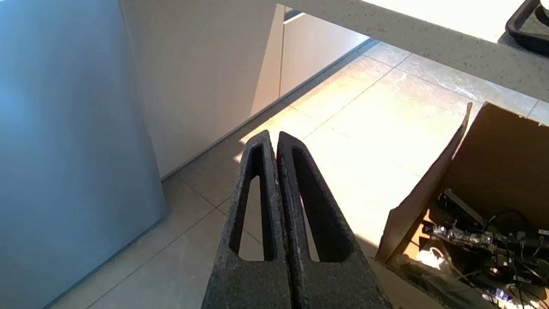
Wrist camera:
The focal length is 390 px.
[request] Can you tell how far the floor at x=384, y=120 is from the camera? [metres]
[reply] 1.58m
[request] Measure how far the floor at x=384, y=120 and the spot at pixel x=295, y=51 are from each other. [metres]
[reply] 0.46m
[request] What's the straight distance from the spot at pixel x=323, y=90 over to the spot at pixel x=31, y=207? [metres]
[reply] 1.25m
